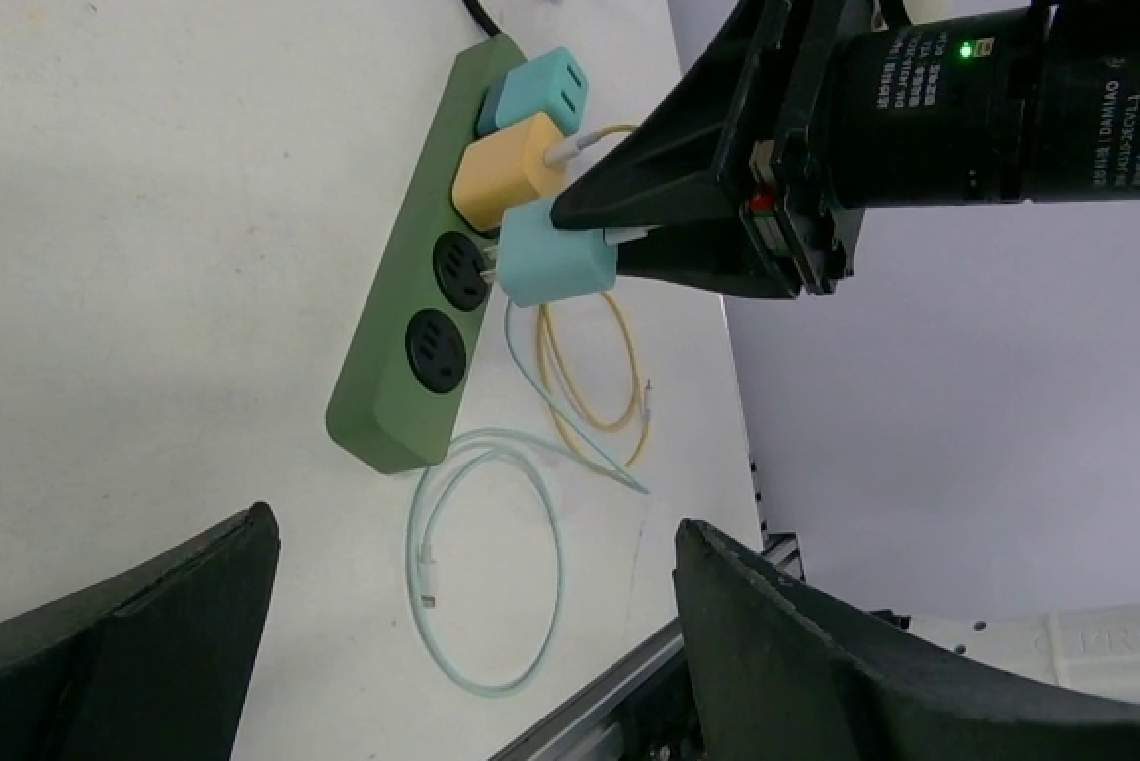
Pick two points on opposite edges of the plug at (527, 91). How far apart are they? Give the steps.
Physical size ≈ 4.7 cm
Opposite edges: (488, 91), (585, 91)
Size in pixels = 585 - 488 = 97 px
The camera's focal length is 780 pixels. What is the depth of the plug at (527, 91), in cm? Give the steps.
Depth = focal length · physical size / size in pixels = 780 · 4.7 / 97 = 37.8 cm
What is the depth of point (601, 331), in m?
0.52
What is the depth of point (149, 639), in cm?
9.7
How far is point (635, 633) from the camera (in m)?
0.50
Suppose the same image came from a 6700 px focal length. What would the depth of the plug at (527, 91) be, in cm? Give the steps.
Depth = focal length · physical size / size in pixels = 6700 · 4.7 / 97 = 324.6 cm
